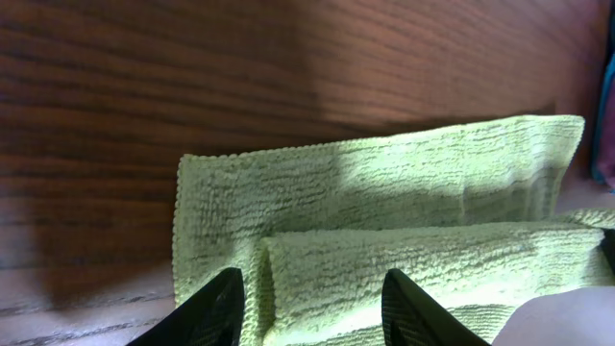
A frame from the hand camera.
- the green cloth at x=464, y=174 left-right offset (centimetres): right by 9.0
- end effector to the green cloth at x=464, y=174 axial (centimetres): 9.0
